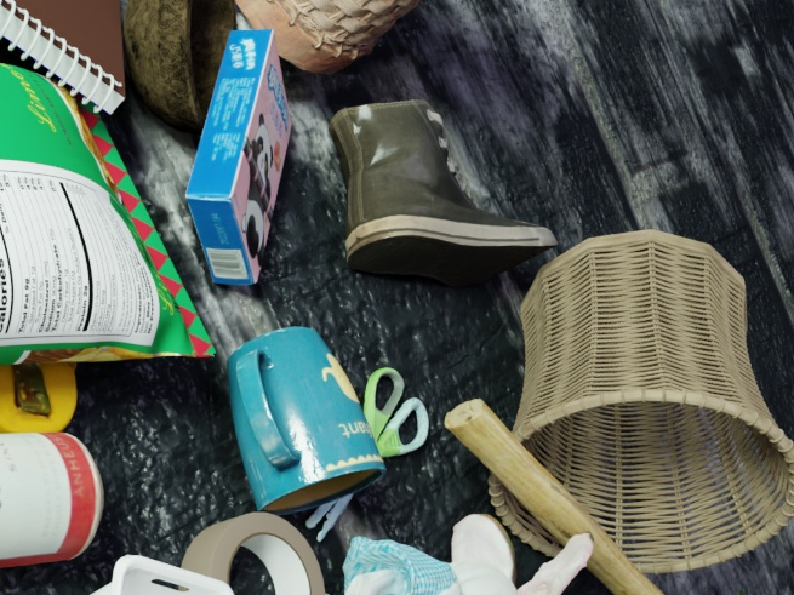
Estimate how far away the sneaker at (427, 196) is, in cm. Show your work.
Opposite edges: (345, 242), (557, 242)
Actual size parallel to the image plane ≈ 17.2 cm
Size in pixels = 557 − 345 = 212 px
Focal length ≈ 1110 px
Distance = focal length × actual size ÷ size in pixels = 1110 × 17.2 ÷ 212 = 90.1 cm
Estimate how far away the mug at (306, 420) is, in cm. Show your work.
Opposite edges: (261, 335), (327, 501)
Actual size parallel to the image plane ≈ 11.2 cm
Size in pixels = √((327 − 261)² + (501 − 335)²) = 179 px
Distance = focal length × actual size ÷ size in pixels = 1110 × 11.2 ÷ 179 = 69.5 cm
